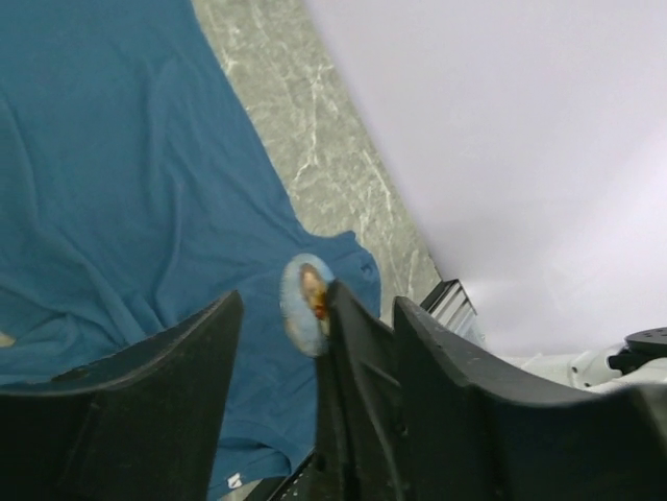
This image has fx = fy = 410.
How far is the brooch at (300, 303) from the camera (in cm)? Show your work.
Physical size: about 2.0 cm
Edge pixels: (280, 302), (324, 306)
Size in the image = sqrt((324 - 280)^2 + (306 - 302)^2) = 44 px
Distance = focal length * physical size / size in the image = 410 * 2.0 / 44 = 18.6 cm
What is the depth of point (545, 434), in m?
0.048
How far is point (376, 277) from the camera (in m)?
0.690
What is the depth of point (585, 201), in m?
0.680
